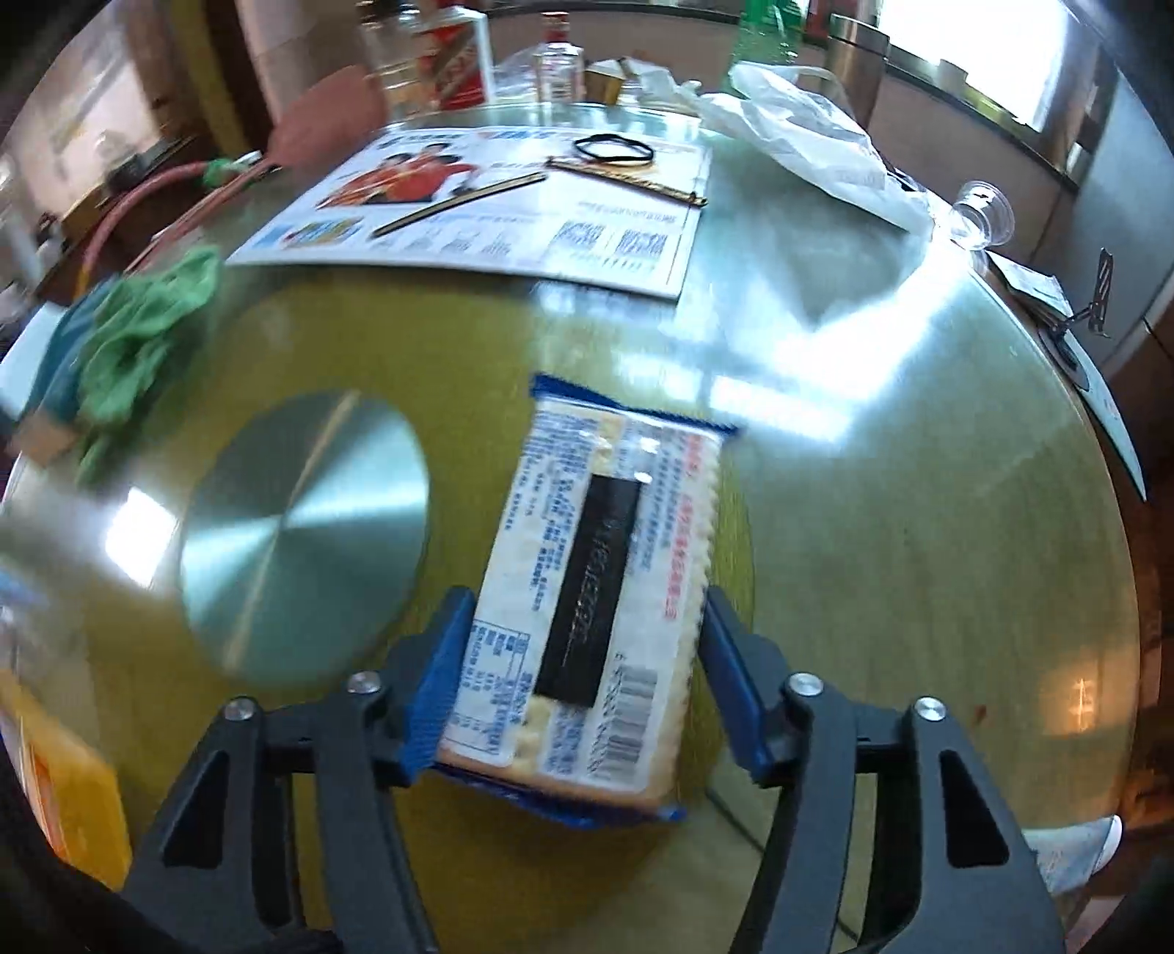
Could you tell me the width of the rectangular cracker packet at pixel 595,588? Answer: I'd put it at 5.2 centimeters.
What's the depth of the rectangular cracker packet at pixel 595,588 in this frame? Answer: Its depth is about 10.3 centimeters.
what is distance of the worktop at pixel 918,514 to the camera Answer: It's 15.0 centimeters away.
